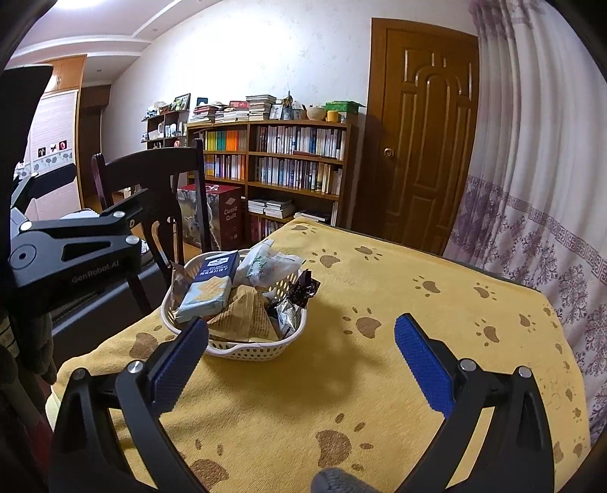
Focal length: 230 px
(1) Let me know whether the yellow cloth at [436, 303] is farther from the camera than 80 centimeters. (Y/N)
Solution: N.
(2) Report the depth value at the white bag at [266, 266].
Solution: 30 centimeters.
(3) What's the depth of the tan wrapper at [247, 315] in this frame?
Solution: 22 centimeters.
(4) Say which is nearer to the lens: the bookcase at [273, 159] or the door at [425, 133].
Solution: The door.
(5) distance camera the blue cracker pack at [211, 284]
Solution: 25 centimeters.
(6) Which is further off, point [204, 89] or point [450, 130]?
Solution: Point [204, 89].
(7) I'd like to know which is nearer the camera: the basket at [243, 351] or point [166, 129].
Solution: The basket at [243, 351].
(8) Depth to point [308, 106], please.
Solution: 158 centimeters.
